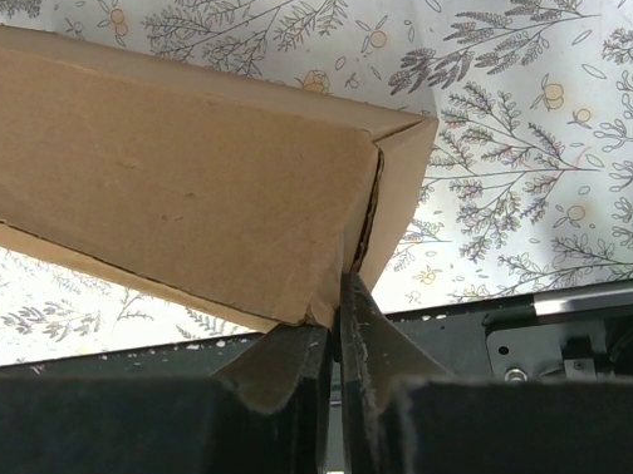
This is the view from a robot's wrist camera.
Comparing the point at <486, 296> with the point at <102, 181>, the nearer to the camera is the point at <102, 181>.
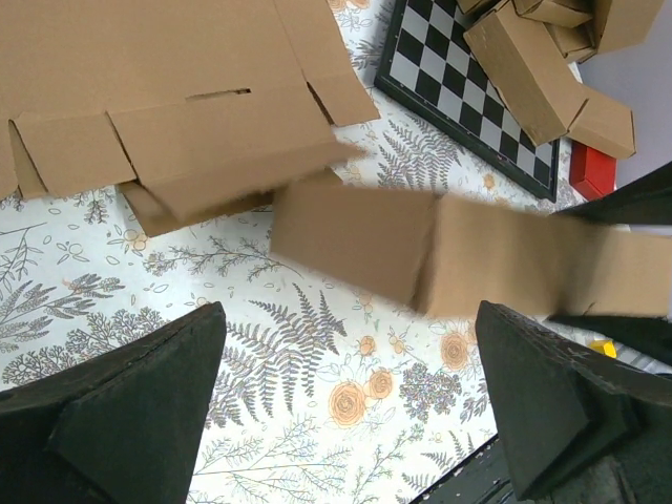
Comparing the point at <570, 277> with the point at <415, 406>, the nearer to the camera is the point at <570, 277>.
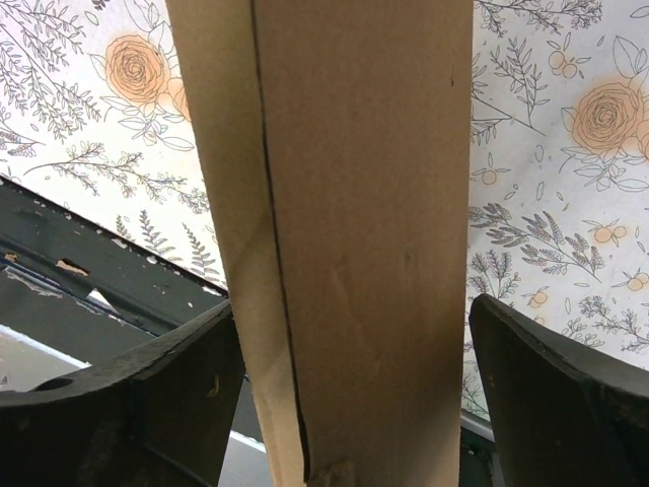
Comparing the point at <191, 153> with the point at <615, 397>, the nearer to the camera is the point at <615, 397>.
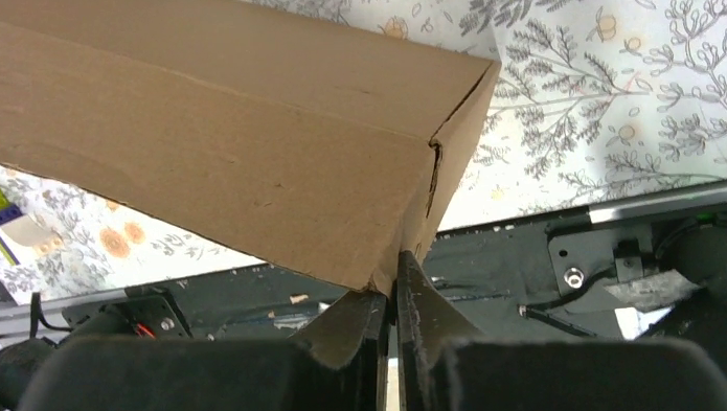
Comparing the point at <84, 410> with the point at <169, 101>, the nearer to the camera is the point at <84, 410>.
